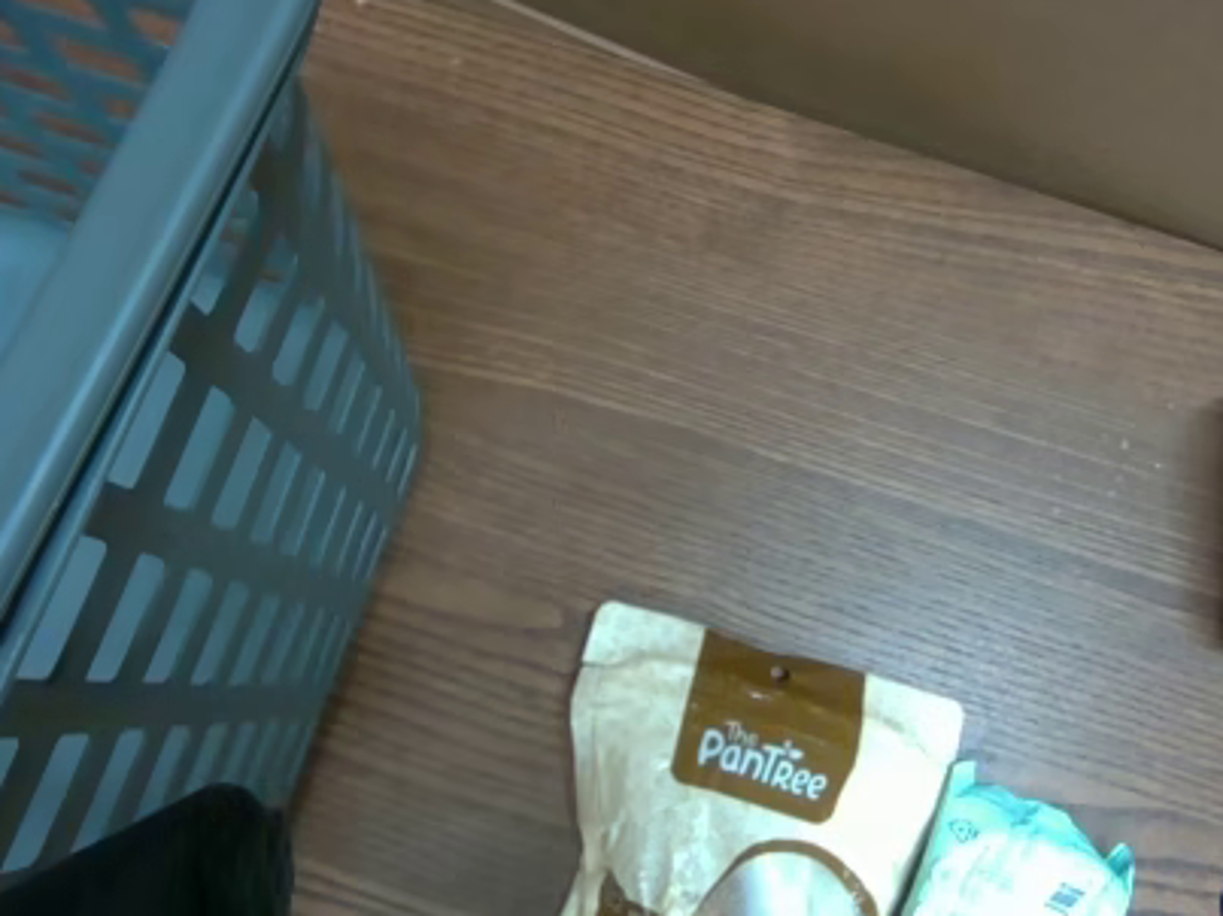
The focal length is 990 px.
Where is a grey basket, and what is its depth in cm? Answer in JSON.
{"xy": [95, 389], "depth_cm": 14.8}
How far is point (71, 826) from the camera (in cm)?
20.5
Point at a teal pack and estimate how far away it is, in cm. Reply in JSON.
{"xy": [1021, 899], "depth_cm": 37.3}
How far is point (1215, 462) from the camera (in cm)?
43.8
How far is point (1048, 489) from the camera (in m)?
0.431
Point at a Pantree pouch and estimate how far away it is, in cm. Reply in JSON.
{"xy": [763, 756], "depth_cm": 36.8}
